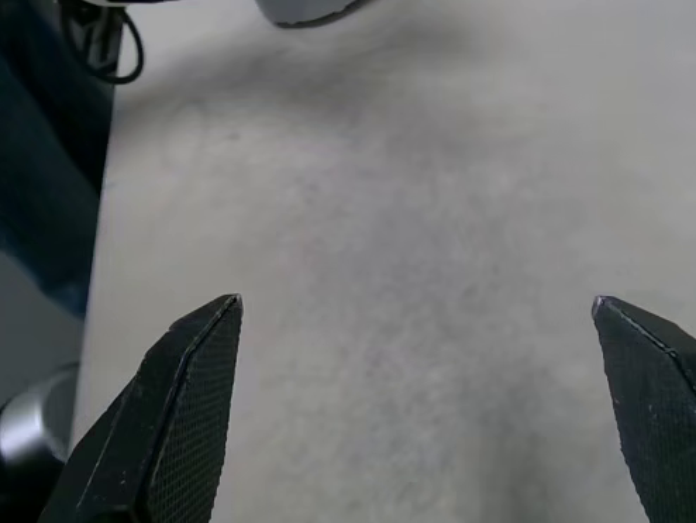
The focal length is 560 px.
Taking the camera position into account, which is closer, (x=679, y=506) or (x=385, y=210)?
(x=679, y=506)

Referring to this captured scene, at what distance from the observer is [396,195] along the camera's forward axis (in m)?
0.223

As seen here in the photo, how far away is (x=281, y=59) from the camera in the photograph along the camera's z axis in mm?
328

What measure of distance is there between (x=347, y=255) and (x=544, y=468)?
0.103m

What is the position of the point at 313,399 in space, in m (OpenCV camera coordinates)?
(-0.011, 0.043, 0.177)

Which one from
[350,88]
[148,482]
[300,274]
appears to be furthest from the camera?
[350,88]

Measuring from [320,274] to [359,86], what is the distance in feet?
0.392

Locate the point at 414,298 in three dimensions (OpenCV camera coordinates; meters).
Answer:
(0.023, 0.012, 0.188)

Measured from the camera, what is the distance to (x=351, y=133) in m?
0.262

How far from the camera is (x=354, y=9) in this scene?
1.091 feet

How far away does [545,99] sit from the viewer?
22.4 centimetres

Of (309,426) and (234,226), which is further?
(234,226)

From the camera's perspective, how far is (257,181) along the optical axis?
0.267 metres

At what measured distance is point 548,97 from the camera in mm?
224

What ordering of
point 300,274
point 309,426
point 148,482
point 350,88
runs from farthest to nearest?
point 350,88 → point 300,274 → point 309,426 → point 148,482

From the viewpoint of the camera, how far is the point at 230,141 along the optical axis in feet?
0.977

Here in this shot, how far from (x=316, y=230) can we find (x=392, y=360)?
73mm

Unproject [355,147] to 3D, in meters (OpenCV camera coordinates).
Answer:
(0.004, -0.052, 0.253)

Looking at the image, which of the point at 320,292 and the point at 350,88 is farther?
the point at 350,88

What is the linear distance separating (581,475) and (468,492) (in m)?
0.028

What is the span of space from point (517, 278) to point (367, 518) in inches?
3.30

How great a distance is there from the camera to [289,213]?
0.792ft

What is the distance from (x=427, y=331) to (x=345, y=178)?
9.1 cm
